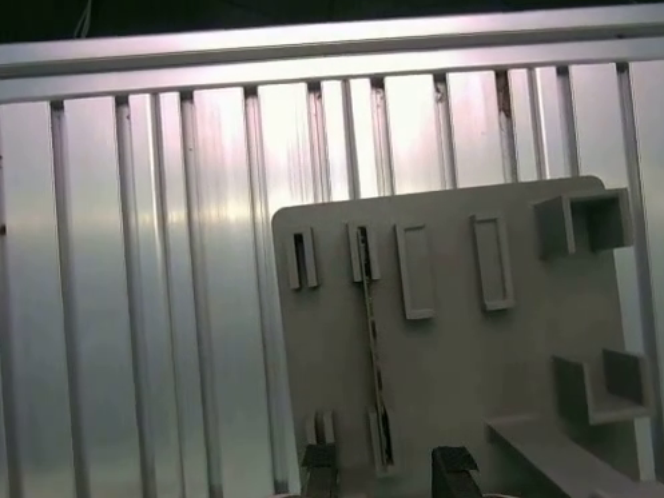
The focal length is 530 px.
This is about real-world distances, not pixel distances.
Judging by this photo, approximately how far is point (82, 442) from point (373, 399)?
17.8 cm

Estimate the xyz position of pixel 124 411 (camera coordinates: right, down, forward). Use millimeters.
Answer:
(-125, 99, 321)

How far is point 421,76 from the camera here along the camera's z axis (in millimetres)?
334

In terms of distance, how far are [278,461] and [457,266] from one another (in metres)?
0.16

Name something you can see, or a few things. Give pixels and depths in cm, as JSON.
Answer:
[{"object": "memory stick", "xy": [377, 362], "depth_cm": 31.3}]

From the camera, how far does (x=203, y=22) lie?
1179 mm

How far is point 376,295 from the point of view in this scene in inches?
12.47

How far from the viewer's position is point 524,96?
333mm

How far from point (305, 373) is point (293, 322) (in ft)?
0.10

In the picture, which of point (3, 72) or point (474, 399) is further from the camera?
point (3, 72)

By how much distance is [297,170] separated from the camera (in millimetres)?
331

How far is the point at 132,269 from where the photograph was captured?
1.076 feet

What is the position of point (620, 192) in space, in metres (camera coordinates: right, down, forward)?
(0.158, -0.031, 0.283)

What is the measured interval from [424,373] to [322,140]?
6.16 inches

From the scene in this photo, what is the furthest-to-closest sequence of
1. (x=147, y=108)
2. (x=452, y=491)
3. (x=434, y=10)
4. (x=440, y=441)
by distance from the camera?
(x=434, y=10)
(x=147, y=108)
(x=440, y=441)
(x=452, y=491)

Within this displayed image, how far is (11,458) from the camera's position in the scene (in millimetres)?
319

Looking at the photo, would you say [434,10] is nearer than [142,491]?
No

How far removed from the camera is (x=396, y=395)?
12.35 inches
